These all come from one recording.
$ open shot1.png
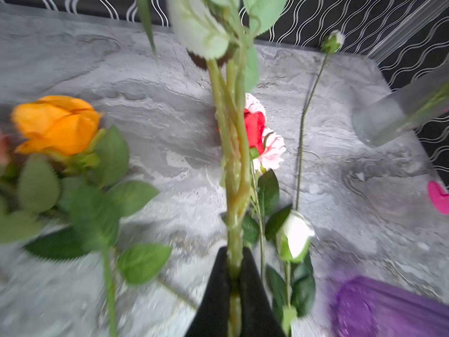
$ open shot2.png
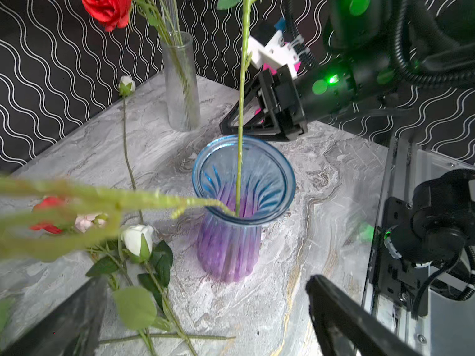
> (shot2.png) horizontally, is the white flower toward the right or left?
left
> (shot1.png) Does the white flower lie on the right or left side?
right
